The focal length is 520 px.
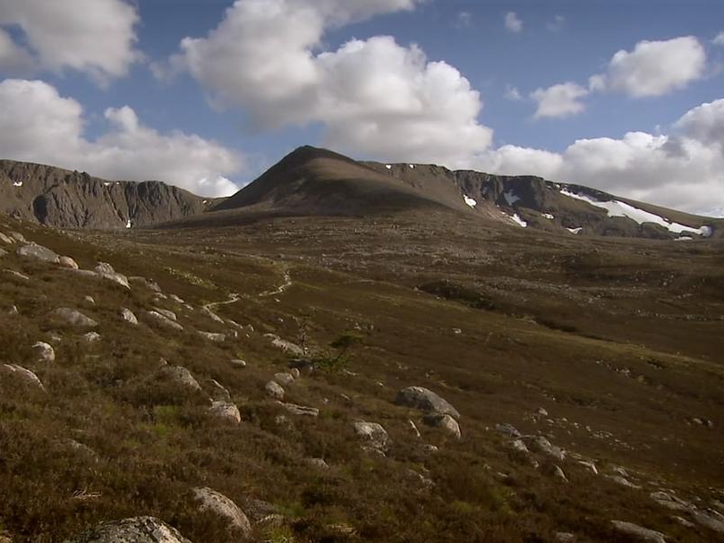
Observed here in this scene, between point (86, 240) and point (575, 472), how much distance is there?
75.1m

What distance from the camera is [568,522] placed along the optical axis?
1744 centimetres

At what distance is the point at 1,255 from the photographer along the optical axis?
3030 cm

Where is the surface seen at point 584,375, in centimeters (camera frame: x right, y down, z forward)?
(2238, 1051, 5447)

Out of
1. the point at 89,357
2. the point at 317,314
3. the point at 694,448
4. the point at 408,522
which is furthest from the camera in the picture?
the point at 317,314

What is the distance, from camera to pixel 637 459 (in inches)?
1311

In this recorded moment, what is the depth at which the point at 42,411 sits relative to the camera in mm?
12282

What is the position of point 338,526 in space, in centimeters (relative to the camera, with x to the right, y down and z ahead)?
(-52, 547, 1119)

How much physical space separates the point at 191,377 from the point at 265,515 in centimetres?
890

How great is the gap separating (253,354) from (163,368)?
11396mm

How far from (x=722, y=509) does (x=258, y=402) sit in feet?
76.8

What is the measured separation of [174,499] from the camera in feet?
29.9

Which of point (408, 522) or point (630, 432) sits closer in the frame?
point (408, 522)

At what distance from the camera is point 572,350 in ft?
205

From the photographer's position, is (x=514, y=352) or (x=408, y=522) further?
(x=514, y=352)

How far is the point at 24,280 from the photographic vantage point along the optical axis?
25.2m

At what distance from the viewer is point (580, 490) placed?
2163 centimetres

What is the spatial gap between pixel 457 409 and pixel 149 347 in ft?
68.0

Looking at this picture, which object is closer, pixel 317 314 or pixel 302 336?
pixel 302 336

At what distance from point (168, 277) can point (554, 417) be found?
39553mm

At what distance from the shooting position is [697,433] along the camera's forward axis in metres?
42.6

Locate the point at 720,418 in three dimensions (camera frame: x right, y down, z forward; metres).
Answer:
(31.04, 12.77, 47.63)

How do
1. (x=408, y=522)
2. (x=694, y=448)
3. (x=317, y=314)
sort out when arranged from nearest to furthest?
(x=408, y=522) < (x=694, y=448) < (x=317, y=314)
